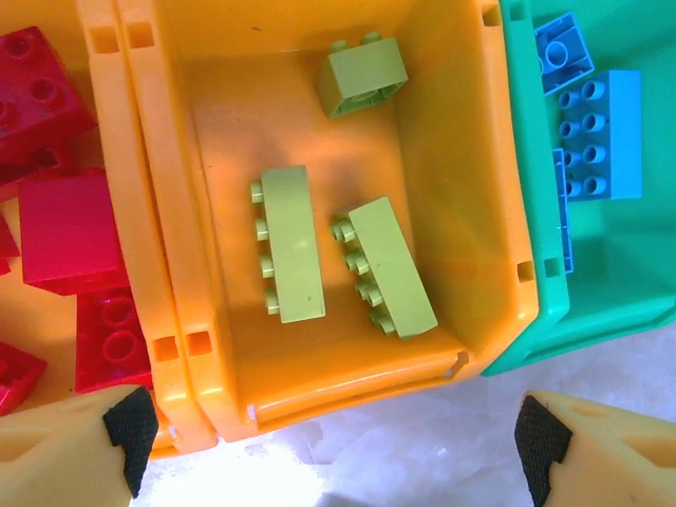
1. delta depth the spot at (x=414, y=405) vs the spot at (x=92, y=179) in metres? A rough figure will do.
0.07
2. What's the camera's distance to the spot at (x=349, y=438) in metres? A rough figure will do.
0.22
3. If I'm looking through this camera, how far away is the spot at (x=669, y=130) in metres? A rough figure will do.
0.20
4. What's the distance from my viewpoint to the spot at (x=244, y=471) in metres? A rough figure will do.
0.21
